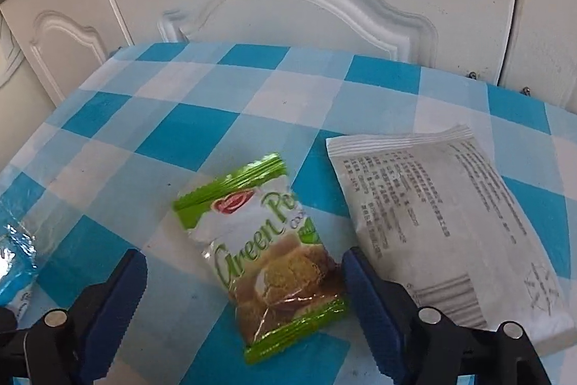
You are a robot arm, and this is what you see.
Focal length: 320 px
As the crow flies, the green snack wrapper near (254,235) to the white packet near (439,224) is 8 centimetres.
Width-wise, the green snack wrapper near (254,235) comes in at 4 centimetres.
